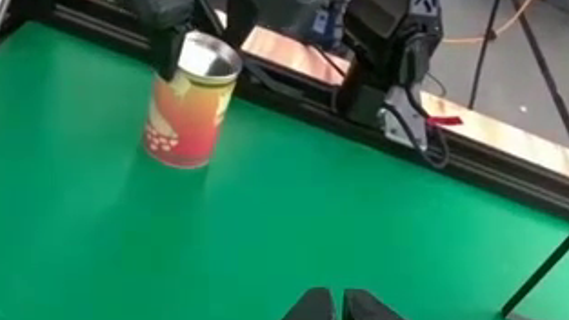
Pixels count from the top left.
What would you say the width of the can at <189, 99> is? Measure in m. Round it. Just the number. 0.06
how long the can at <189, 99> is? Measure in m. Round it. Just the number. 0.11
what depth is the can at <189, 99> at
Measure in m. Round it. Just the number. 0.47
